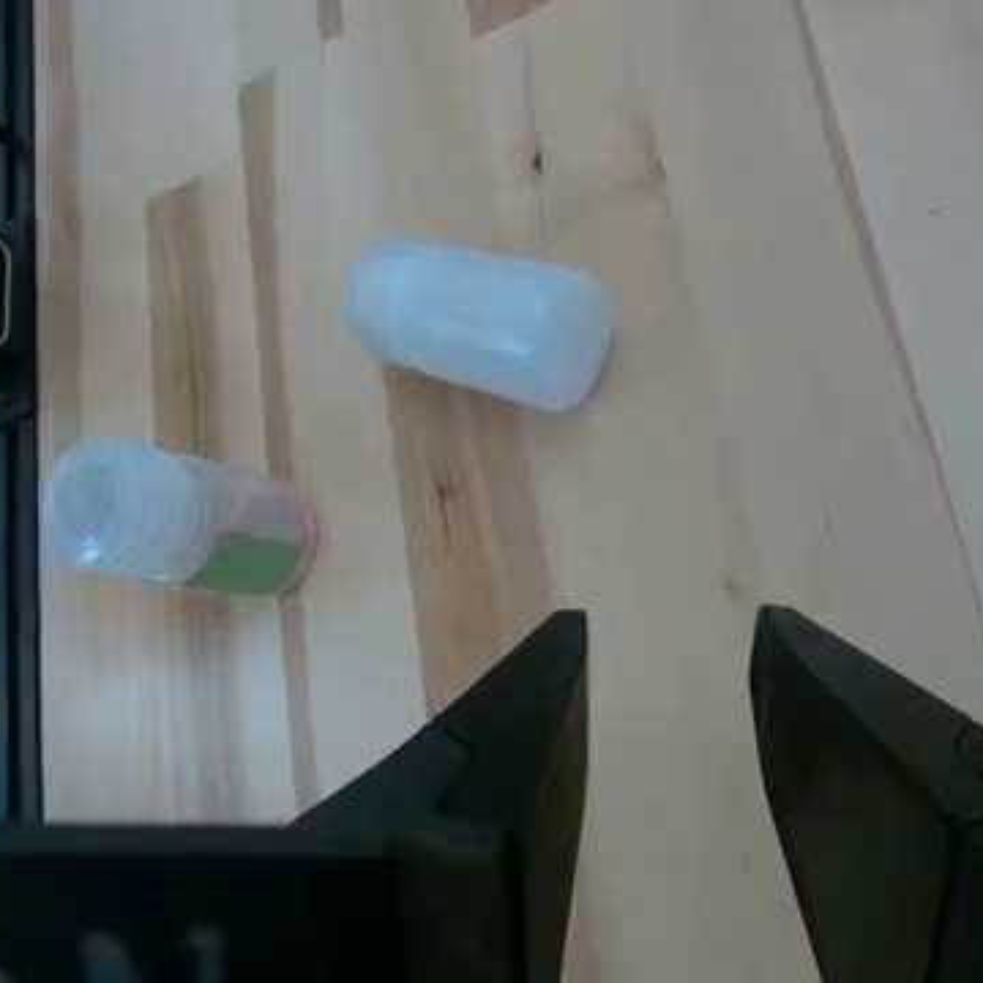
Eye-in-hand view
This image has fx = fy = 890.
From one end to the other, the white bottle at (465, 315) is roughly 7 centimetres.
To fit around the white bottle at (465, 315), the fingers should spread 3 centimetres.
